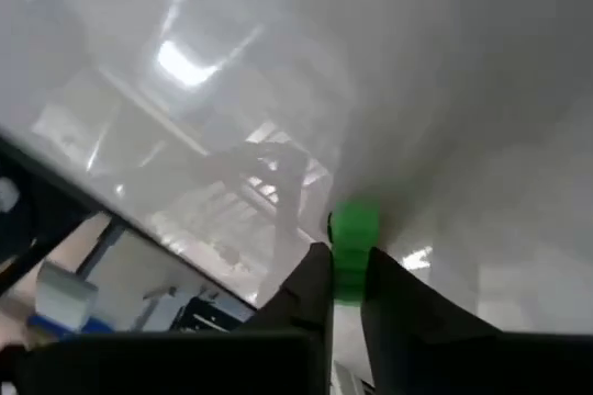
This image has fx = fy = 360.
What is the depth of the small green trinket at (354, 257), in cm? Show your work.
Physical size ~ 3.0 cm
Edges: (354, 200), (354, 306)
Size in pixels = 306 - 200 = 106 px
Distance = focal length * physical size / size in pixels = 360 * 3.0 / 106 = 10.2 cm
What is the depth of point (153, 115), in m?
0.09
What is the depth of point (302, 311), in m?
0.07
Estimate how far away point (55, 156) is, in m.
0.11
